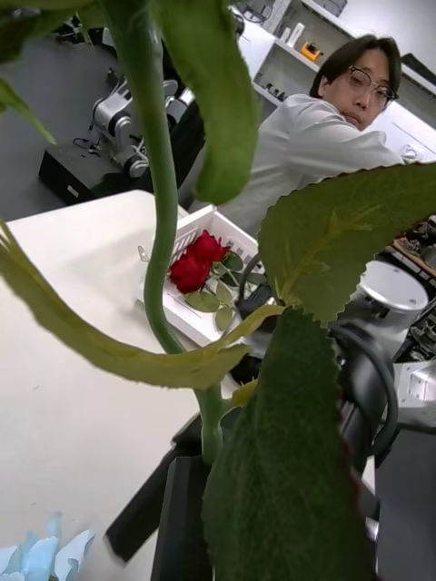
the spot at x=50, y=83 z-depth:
3483 millimetres
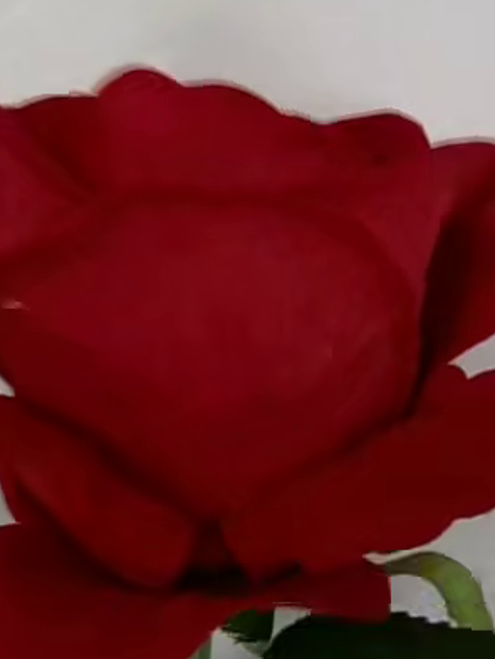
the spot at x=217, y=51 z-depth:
122 millimetres
